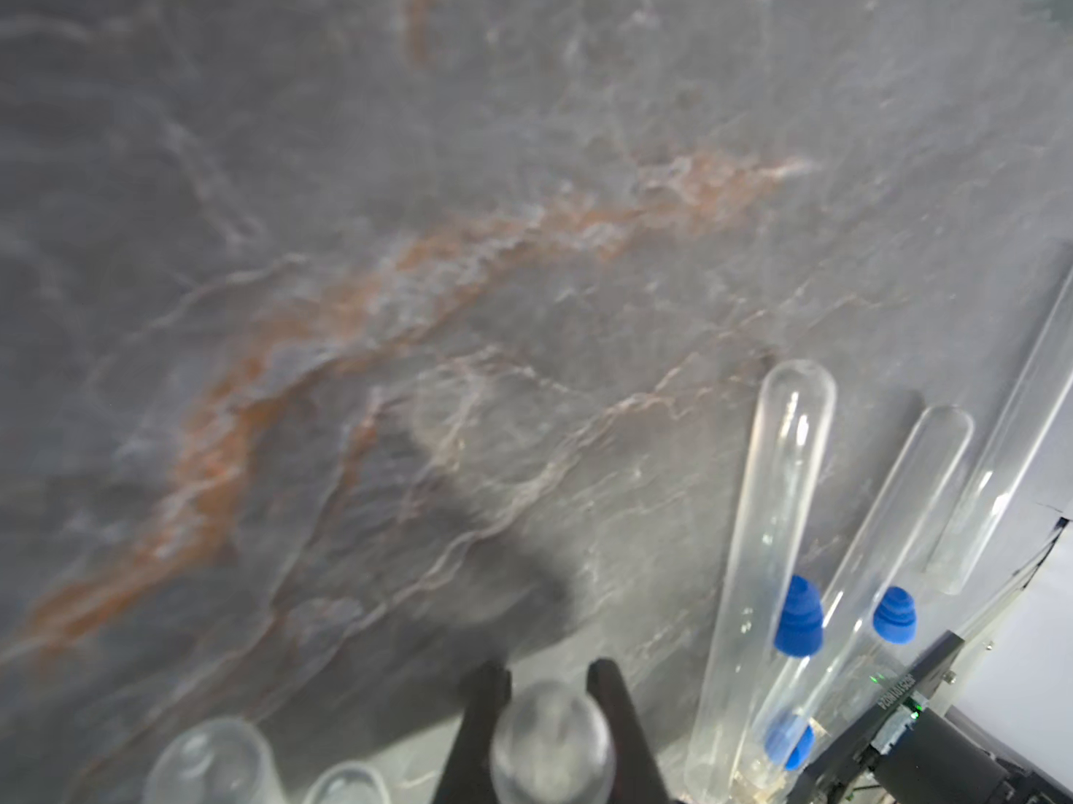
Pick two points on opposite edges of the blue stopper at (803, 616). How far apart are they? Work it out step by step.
Actual size ≈ 2.0 cm
Endpoints: (795, 656), (811, 585)
Size in the image = √((811 - 795)² + (656 - 585)²) = 73 px
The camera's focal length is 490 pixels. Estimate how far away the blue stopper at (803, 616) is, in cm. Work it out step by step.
Distance = focal length · actual size / size in the image = 490 · 2.0 / 73 = 13.4 cm
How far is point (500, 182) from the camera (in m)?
0.057
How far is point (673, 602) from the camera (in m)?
0.120
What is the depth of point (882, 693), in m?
0.332
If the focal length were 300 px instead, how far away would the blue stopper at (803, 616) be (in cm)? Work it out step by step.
Distance = focal length · actual size / size in the image = 300 · 2.0 / 73 = 8.2 cm
